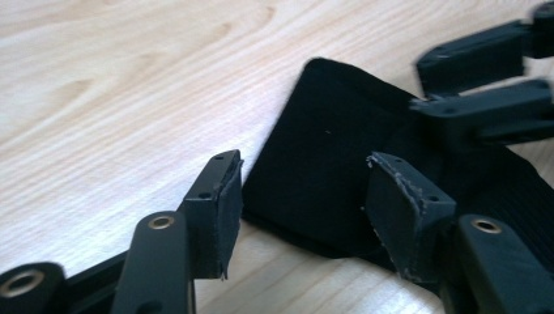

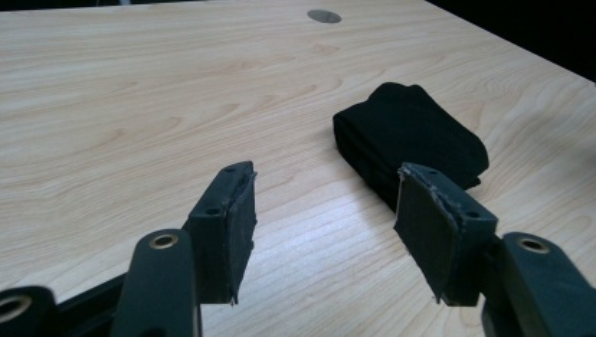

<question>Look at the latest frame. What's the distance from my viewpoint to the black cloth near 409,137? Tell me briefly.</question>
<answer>Approximately 22 centimeters.</answer>
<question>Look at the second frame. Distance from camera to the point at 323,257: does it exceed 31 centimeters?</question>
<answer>nope</answer>
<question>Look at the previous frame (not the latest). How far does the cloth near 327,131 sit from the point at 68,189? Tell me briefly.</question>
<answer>Somewhere around 11 centimeters.</answer>
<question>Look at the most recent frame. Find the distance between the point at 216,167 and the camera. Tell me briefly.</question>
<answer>Close to 22 centimeters.</answer>
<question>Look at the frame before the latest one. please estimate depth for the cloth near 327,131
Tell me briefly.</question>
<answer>It's roughly 12 centimeters from the lens.</answer>
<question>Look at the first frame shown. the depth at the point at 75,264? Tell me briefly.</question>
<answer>Looks like 10 centimeters.</answer>
